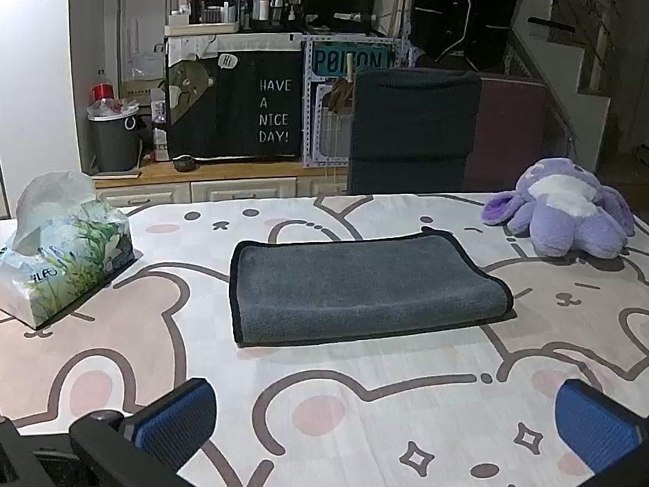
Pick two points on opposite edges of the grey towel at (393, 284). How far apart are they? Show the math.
Actual size ≈ 31.3 cm
Endpoints: (229, 296), (496, 277)
Size in pixels = √((496 − 229)² + (296 − 277)²) = 268 px
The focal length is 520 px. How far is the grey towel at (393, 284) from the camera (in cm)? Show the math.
Distance from the camera = focal length × actual size ÷ size in pixels = 520 × 31.3 ÷ 268 = 60.7 cm
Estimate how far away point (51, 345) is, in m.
0.46
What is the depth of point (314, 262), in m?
0.64
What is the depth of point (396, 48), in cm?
219.0
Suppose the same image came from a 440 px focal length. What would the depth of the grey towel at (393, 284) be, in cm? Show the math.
Distance from the camera = focal length × actual size ÷ size in pixels = 440 × 31.3 ÷ 268 = 51.4 cm
